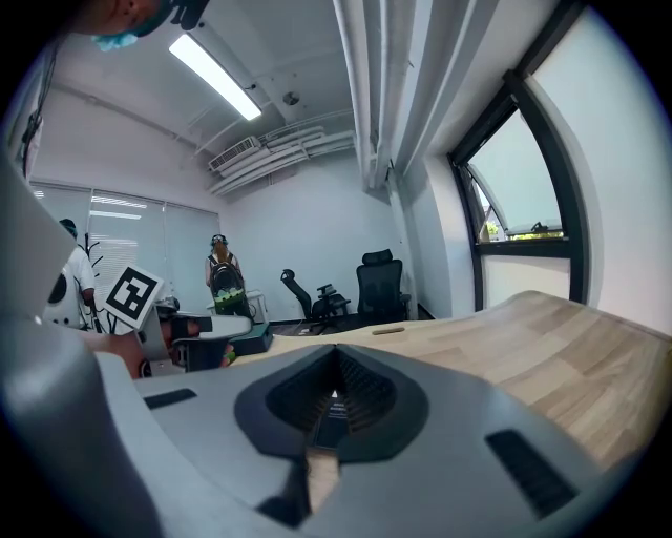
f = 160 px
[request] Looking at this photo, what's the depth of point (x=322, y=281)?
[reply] 245.5 cm
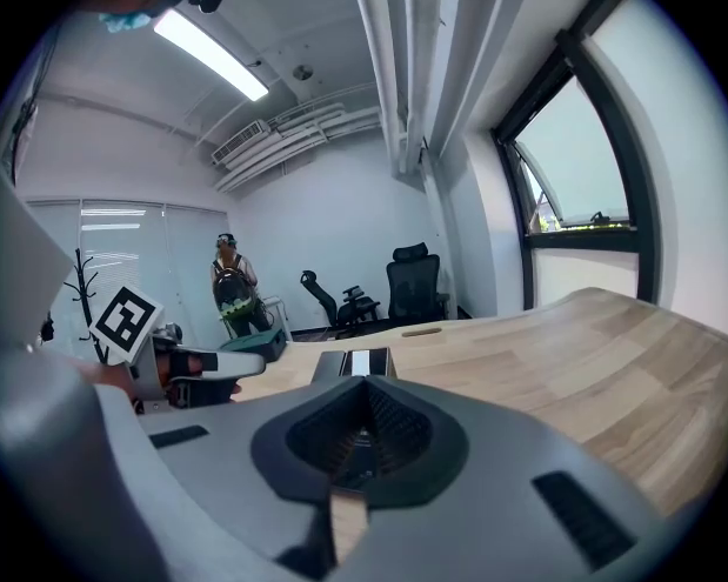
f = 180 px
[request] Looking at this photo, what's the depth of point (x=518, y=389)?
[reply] 20.1 cm
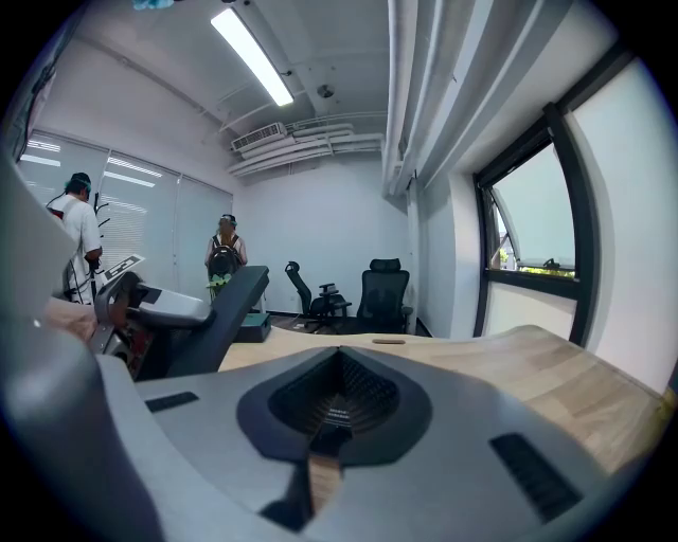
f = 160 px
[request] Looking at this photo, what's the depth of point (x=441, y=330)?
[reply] 135.9 cm
